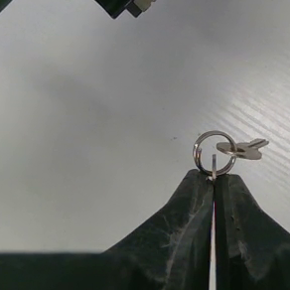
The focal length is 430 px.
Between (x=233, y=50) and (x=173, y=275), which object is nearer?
(x=173, y=275)

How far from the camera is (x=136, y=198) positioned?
0.29 m

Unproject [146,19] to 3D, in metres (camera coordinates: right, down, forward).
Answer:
(0.002, -0.076, 0.261)

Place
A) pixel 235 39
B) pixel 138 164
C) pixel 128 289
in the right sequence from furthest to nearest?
pixel 138 164 → pixel 235 39 → pixel 128 289

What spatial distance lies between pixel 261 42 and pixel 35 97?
176mm

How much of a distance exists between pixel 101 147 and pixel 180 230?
211 mm

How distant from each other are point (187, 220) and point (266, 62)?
0.15m

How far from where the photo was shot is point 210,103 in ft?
0.81

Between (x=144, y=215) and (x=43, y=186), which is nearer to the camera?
(x=144, y=215)

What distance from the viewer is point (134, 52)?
27.0 centimetres

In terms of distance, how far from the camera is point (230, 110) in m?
0.24

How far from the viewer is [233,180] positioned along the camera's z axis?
130 millimetres

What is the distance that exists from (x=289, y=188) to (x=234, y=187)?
12.0cm

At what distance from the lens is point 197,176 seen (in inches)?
5.38

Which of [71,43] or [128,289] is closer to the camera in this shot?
[128,289]

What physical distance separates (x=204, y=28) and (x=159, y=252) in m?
0.18

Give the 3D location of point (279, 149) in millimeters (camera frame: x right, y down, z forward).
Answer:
(74, 3, 226)

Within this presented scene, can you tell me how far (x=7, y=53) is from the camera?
33.5 centimetres

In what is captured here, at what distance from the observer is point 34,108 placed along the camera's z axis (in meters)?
0.33

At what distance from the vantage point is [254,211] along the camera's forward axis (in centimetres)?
10.1

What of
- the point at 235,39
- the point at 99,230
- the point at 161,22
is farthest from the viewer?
the point at 99,230

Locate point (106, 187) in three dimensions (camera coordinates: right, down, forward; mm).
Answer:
(-24, 29, 302)

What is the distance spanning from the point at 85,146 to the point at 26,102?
6.1 centimetres
